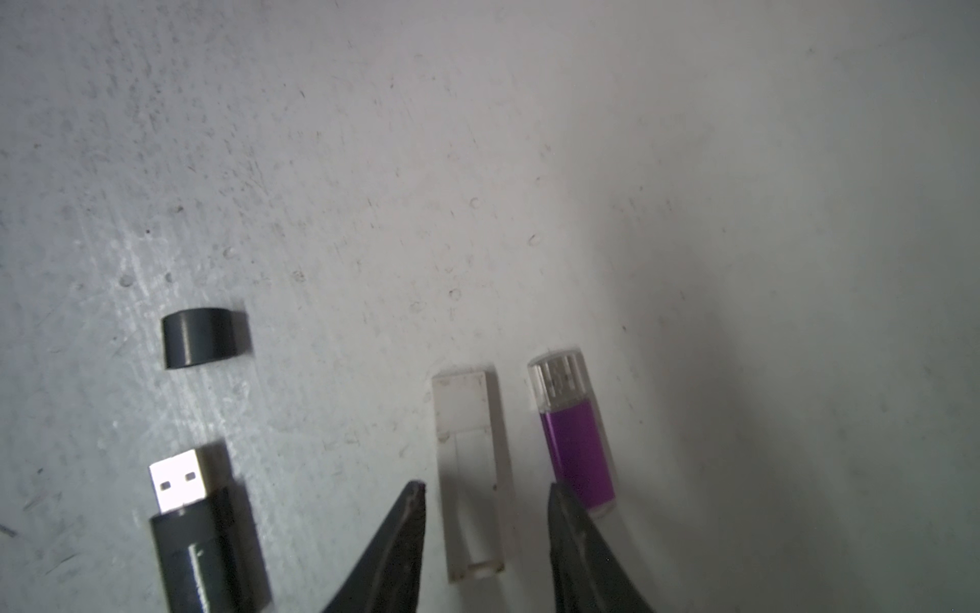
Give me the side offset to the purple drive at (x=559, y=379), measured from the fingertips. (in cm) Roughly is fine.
My estimate is 2 centimetres to the right.

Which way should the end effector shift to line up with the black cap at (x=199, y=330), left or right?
Left.

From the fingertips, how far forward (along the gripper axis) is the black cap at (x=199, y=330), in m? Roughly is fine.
0.02 metres along the approach axis.

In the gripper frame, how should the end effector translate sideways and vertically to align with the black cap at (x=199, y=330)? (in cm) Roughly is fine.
The gripper should go 8 centimetres to the left and 4 centimetres up.

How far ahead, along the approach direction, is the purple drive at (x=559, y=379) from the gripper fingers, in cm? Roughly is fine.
Approximately 3 centimetres.

